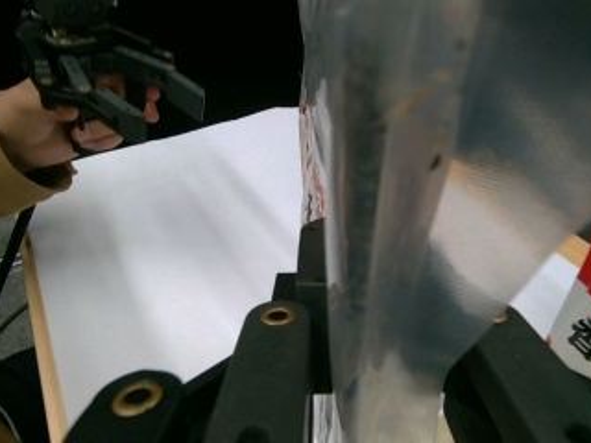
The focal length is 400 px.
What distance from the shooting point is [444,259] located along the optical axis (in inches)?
2.33

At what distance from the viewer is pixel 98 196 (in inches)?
21.03

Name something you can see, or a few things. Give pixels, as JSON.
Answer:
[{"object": "bag", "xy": [451, 185]}]

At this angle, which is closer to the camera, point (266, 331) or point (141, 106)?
point (266, 331)

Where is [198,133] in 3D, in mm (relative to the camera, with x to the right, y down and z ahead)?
(-152, -139, 648)

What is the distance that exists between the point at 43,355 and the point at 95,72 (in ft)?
0.841

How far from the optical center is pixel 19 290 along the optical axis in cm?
128.9

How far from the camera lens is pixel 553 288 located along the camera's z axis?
0.410 meters

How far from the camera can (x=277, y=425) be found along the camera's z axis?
5.1 cm

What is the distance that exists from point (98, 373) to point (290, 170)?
342 mm

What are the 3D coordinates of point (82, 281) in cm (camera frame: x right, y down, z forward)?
(-22.1, 6.3, 43.4)

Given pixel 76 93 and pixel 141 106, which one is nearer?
pixel 76 93

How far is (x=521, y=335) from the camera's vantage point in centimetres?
6.7

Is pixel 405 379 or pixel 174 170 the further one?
pixel 174 170

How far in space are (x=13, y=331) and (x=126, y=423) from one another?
4.609ft

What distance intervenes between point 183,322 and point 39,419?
18.6cm

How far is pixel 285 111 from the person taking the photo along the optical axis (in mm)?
708

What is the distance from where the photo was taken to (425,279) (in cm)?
6.1
